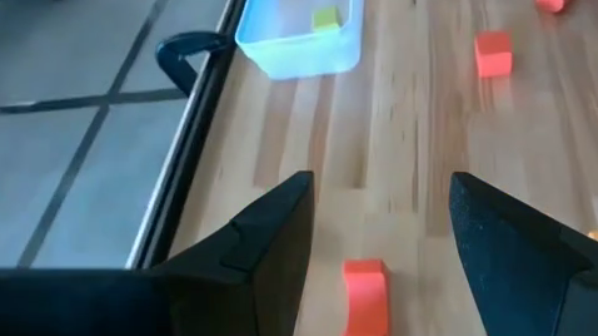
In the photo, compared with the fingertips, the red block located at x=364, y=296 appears lower.
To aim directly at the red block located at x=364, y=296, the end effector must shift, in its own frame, down.
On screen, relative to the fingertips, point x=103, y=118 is higher.
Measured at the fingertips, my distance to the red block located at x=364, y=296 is 21.1cm.
